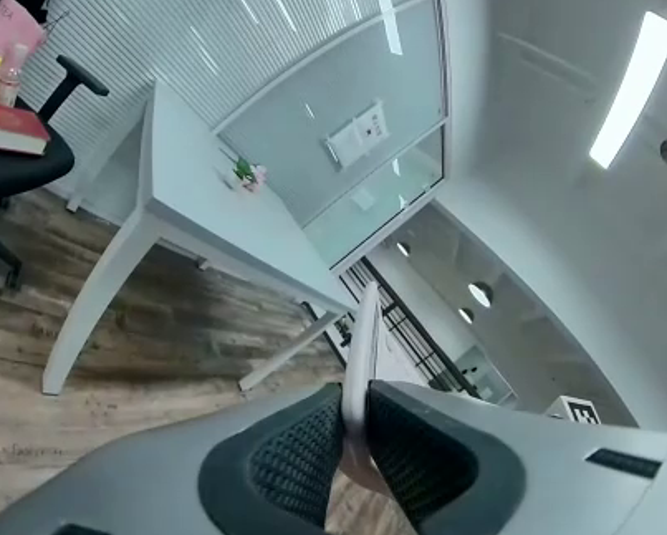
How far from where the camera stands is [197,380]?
1079 millimetres

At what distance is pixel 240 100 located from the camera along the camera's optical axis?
114.4 cm

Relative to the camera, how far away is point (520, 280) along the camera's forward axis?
2.464 metres

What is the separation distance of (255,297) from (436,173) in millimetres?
2478

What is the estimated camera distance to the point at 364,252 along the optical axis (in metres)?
3.123

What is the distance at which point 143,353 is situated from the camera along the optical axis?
2.998 feet

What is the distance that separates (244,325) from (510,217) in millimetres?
3181

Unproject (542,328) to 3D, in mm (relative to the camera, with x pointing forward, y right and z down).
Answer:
(3564, 3698, 1120)

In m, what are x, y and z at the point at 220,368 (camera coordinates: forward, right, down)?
(1.269, -0.620, 0.552)

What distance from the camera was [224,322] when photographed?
1.581 m

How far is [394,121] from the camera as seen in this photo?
179.5 centimetres

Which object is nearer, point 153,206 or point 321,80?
point 153,206

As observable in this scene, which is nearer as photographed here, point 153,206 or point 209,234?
point 153,206

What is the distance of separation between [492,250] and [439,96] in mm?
1834

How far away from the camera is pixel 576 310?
2099 mm

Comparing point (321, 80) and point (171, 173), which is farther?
point (321, 80)

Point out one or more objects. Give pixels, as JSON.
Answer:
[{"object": "calculator", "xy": [361, 358]}]

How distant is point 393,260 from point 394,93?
12.339 ft
